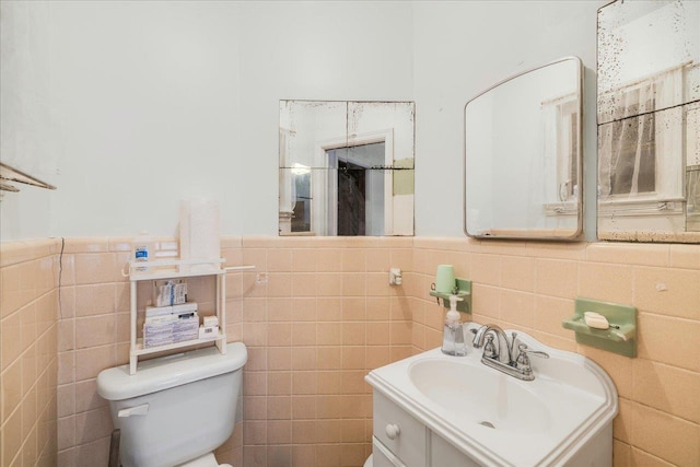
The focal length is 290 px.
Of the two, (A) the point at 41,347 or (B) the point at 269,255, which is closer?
(A) the point at 41,347

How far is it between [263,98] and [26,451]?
1.40 meters

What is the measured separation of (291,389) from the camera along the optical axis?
1.35 meters

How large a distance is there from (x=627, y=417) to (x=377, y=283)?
2.91 ft

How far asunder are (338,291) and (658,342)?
1034 mm

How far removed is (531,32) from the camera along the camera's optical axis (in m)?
0.96

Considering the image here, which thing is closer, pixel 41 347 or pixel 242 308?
pixel 41 347

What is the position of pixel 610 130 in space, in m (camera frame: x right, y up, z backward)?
(0.68, 0.27, -0.76)

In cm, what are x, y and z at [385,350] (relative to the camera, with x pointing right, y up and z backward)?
(17, -56, -138)

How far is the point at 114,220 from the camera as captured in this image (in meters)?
1.14

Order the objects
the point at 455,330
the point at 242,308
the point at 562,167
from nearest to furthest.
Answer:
the point at 562,167 → the point at 455,330 → the point at 242,308

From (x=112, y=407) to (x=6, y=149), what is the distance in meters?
0.90

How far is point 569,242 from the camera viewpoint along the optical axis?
0.85 meters

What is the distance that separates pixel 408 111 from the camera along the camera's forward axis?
1.39 metres

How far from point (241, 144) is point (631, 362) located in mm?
1540

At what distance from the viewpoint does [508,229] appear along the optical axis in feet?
3.32

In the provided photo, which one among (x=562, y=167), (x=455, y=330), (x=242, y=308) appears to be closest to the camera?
(x=562, y=167)

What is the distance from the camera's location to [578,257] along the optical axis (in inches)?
32.5

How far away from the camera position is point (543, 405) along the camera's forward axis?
2.57 ft

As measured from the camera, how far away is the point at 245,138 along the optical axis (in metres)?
1.34

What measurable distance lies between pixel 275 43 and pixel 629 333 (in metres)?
1.65

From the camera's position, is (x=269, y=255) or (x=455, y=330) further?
(x=269, y=255)

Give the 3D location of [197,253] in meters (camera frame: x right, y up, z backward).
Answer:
(-0.62, -0.08, -1.18)
